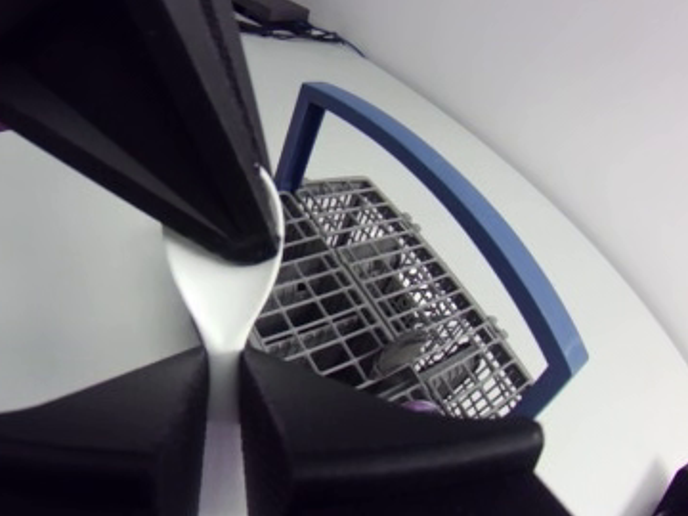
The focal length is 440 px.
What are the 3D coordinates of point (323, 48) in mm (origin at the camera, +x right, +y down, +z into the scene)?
(-25, -470, 907)

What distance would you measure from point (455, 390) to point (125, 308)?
26.9 centimetres

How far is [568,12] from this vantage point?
537 mm

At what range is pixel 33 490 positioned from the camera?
0.104ft

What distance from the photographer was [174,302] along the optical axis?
13.92 inches

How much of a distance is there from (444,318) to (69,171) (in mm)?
437

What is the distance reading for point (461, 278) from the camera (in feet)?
1.57

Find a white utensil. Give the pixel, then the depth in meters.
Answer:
[215,293], 0.095 meters

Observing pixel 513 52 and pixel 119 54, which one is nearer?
pixel 119 54

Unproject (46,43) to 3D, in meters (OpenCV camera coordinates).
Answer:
(-0.051, -0.039, 0.057)

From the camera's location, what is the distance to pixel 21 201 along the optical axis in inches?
14.76

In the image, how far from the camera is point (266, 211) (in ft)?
0.29

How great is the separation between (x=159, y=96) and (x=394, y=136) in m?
0.14

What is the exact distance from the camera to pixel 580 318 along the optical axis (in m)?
0.49

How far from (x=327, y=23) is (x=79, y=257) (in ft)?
2.94

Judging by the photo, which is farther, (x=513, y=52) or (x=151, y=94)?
(x=513, y=52)

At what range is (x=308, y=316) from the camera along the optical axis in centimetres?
24.2

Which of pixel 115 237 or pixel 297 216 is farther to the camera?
pixel 115 237
